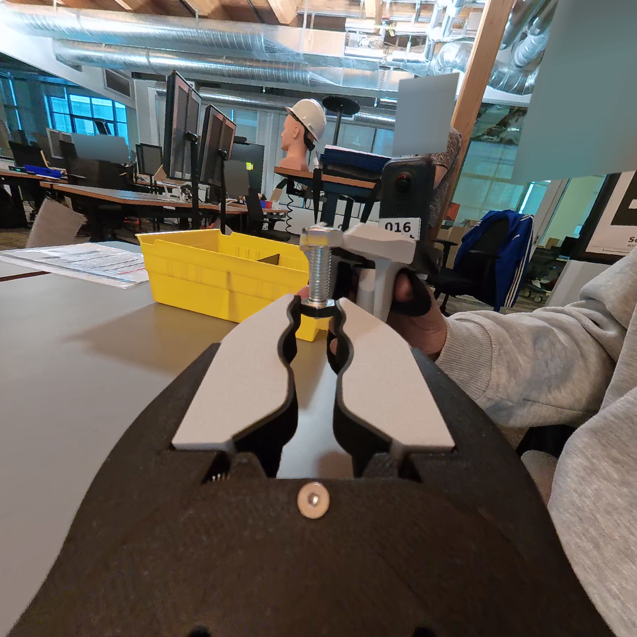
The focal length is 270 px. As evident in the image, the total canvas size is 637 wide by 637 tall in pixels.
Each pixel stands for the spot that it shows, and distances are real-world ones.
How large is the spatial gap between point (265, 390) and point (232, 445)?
0.68 inches

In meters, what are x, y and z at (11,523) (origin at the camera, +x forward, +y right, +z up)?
(0.144, -0.165, -0.110)

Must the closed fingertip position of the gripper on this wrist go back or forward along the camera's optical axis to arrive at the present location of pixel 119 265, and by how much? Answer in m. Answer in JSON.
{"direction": "forward", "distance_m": 0.415}

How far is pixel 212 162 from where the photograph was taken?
1.287 m

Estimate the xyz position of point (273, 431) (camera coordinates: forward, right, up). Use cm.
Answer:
(7.0, -1.2, -3.0)

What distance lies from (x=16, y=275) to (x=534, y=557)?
66.2 centimetres

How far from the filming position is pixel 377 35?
11.488 feet

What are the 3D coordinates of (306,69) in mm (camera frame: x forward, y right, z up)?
(4094, -180, 3819)

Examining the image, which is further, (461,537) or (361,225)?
(361,225)

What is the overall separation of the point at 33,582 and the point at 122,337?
9.61 inches

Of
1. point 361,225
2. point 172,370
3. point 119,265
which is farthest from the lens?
point 119,265

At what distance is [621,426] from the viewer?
7.30 inches

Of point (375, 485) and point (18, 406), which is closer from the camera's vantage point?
point (375, 485)

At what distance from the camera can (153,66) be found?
4642 millimetres

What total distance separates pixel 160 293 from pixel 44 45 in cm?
801.4

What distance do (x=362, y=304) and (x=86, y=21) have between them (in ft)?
22.116

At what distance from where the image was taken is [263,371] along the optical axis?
84 mm

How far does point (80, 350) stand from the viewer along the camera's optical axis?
28.8 centimetres

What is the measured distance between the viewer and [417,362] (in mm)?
87

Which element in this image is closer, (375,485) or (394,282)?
(375,485)

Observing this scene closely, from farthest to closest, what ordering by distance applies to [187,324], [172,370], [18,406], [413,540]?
1. [187,324]
2. [172,370]
3. [18,406]
4. [413,540]

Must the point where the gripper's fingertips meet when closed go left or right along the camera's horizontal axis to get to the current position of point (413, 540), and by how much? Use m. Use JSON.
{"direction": "right", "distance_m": 0.018}

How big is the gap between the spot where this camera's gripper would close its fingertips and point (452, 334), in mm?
183

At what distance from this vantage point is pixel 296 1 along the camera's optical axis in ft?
11.475

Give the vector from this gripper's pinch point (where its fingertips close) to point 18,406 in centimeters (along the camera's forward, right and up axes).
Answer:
(6.7, -23.6, -7.9)

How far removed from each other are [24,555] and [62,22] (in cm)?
706.5

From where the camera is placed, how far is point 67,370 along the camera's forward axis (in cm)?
25.7
